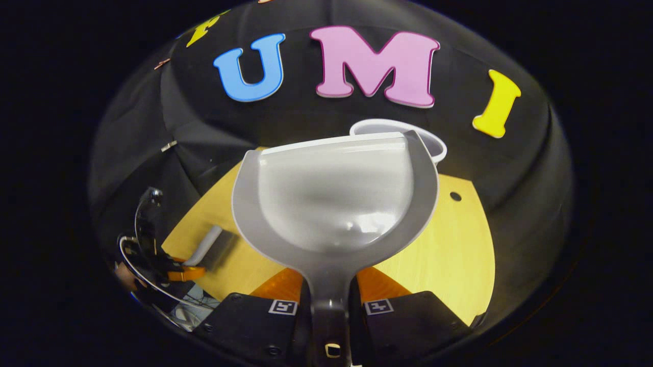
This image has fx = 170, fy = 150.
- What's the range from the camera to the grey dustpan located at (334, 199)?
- 0.161 meters
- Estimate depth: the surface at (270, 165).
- 0.182 meters
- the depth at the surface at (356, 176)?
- 0.162 meters
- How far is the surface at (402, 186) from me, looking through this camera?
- 0.151 meters
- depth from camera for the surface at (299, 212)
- 0.162 meters
